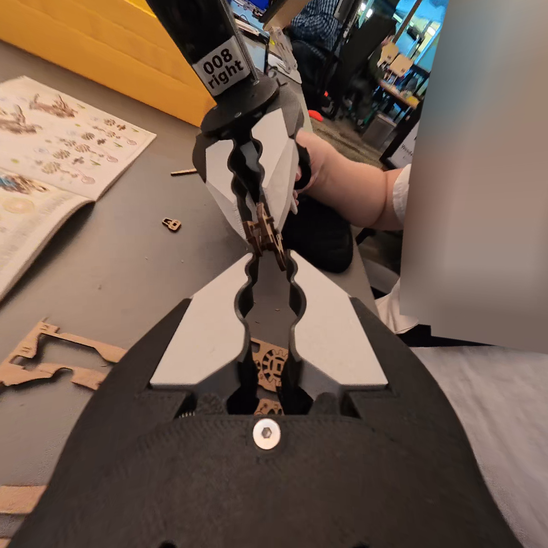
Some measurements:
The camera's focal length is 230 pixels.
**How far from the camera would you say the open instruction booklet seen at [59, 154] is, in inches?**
About 8.7 inches

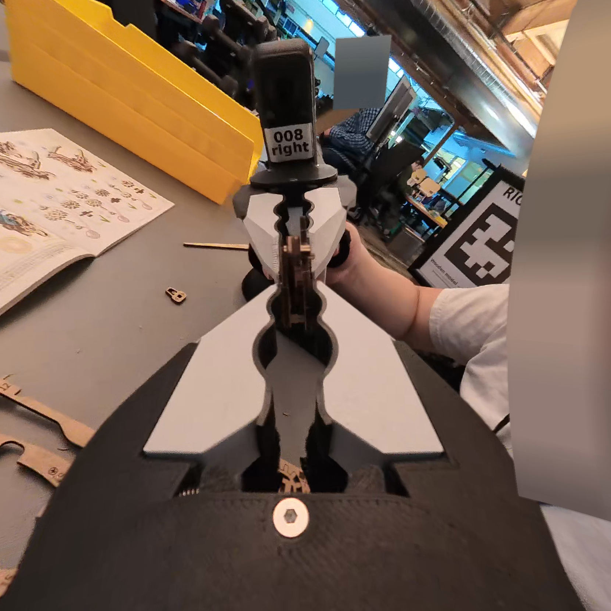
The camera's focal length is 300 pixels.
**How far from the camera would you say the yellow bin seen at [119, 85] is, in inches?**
About 13.6 inches

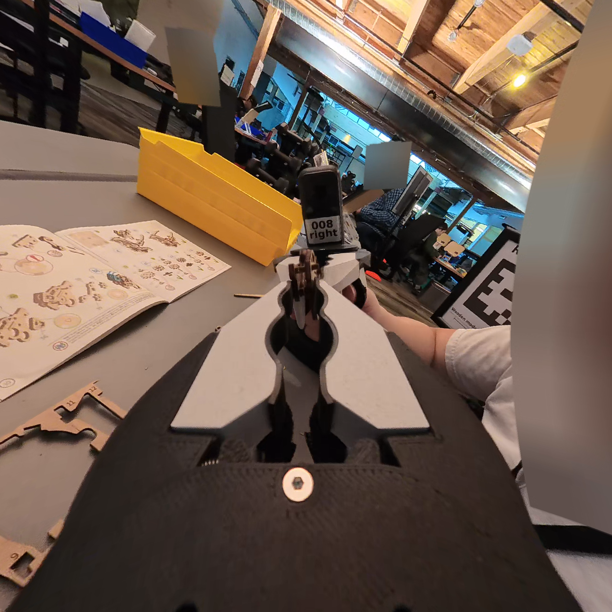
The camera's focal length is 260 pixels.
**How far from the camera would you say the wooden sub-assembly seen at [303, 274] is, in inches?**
About 5.6 inches

